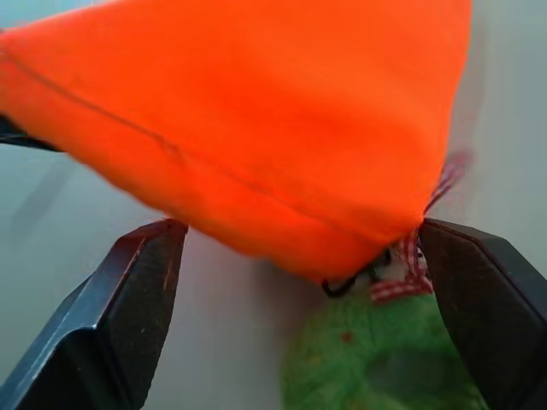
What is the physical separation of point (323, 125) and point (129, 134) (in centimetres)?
4.6

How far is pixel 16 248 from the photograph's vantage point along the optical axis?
15.0cm

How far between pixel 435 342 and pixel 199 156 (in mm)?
81

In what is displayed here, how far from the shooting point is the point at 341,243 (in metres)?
0.09

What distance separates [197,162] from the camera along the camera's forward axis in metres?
0.07

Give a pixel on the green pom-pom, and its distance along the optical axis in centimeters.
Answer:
(376,358), 9.6 centimeters

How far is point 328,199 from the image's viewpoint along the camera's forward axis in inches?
3.21

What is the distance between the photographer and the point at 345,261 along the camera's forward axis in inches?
3.48

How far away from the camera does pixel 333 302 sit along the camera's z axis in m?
0.11

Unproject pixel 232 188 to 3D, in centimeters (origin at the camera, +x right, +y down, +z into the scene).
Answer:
(-0.9, -0.4, 7.6)

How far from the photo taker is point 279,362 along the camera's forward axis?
0.11m

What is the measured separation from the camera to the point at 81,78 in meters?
0.07

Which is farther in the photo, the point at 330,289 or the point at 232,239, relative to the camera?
the point at 330,289

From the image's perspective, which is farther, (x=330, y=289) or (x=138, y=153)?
(x=330, y=289)

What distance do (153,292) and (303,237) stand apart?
0.04 m

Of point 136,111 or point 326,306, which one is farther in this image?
point 326,306

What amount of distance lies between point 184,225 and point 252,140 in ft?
0.09

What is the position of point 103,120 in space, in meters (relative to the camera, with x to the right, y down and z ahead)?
(-0.036, -0.018, 0.072)
